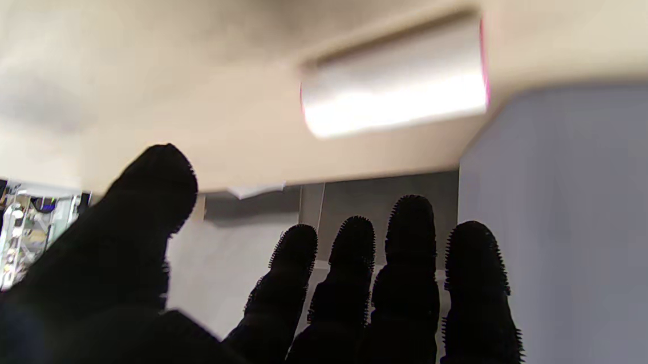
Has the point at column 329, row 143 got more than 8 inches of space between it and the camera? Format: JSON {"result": true}
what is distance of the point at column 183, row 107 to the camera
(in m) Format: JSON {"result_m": 0.278}
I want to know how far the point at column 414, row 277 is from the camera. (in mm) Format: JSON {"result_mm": 108}
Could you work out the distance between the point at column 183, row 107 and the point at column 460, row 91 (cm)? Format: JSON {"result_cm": 23.0}
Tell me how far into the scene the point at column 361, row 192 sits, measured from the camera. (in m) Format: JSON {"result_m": 0.580}
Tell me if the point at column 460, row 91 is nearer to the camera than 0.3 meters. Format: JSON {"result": true}
